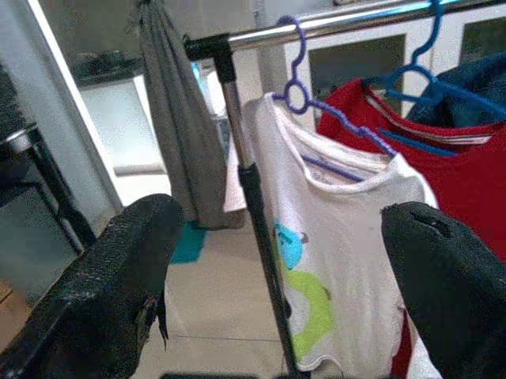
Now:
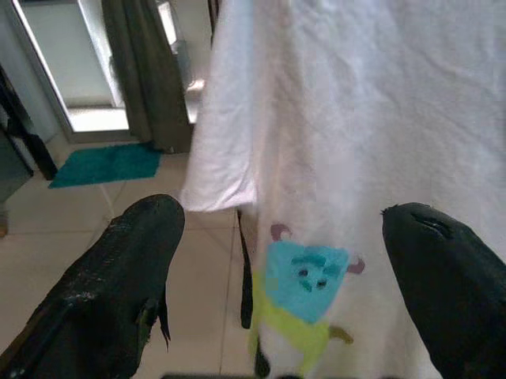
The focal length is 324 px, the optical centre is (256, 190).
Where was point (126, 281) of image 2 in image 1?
on the gripper
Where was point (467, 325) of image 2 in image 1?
on the gripper
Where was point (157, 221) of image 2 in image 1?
on the gripper
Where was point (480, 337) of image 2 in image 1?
on the gripper
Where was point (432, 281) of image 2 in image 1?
on the gripper
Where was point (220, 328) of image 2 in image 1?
out of view
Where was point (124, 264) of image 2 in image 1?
on the gripper
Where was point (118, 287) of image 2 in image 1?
on the gripper
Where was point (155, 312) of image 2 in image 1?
on the gripper
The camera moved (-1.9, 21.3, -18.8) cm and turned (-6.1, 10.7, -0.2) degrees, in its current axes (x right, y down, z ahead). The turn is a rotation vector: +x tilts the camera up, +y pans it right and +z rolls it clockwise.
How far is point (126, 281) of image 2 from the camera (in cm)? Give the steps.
Match in image 1: it moves with the camera, so can't triangulate
Depth ≈ 6.5 cm
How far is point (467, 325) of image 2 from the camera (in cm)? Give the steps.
Match in image 1: it moves with the camera, so can't triangulate
Depth ≈ 6.7 cm
